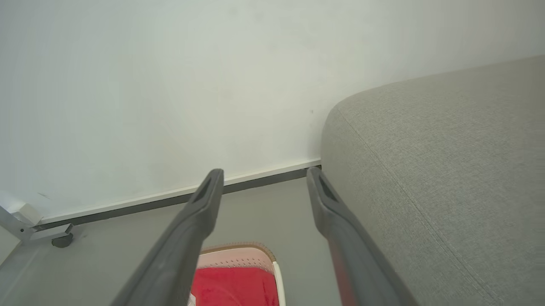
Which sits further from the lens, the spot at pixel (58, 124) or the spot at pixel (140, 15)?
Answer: the spot at pixel (58, 124)
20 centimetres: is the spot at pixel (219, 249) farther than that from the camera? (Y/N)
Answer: Y
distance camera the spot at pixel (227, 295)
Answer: around 42.2 centimetres
